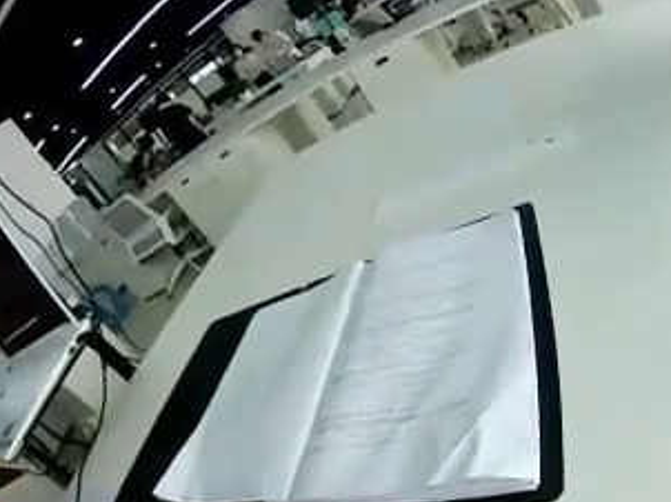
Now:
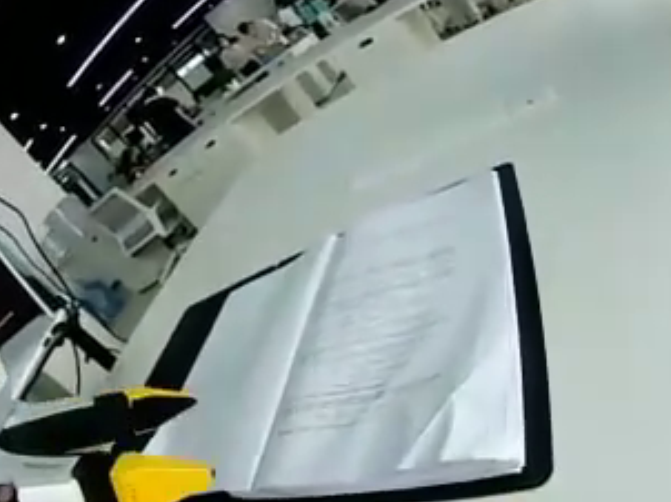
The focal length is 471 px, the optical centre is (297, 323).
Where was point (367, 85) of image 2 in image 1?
[385, 109]
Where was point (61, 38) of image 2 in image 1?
[77, 41]
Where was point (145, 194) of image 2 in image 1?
[156, 201]
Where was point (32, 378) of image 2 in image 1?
[55, 387]
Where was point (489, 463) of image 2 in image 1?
[510, 481]
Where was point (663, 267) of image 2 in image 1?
[666, 311]
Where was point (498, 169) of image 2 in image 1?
[519, 209]
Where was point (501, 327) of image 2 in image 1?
[521, 359]
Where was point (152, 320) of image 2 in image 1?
[172, 333]
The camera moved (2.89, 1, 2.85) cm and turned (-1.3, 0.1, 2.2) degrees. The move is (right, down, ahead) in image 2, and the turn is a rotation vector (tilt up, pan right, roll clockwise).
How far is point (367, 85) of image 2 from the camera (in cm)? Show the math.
In image 1: (385, 109)
Lens distortion: too large to triangulate
Depth by eye ~ 100.3 cm
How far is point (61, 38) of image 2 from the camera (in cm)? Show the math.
In image 1: (77, 41)
Lens distortion: too large to triangulate
Depth by eye ~ 371.8 cm
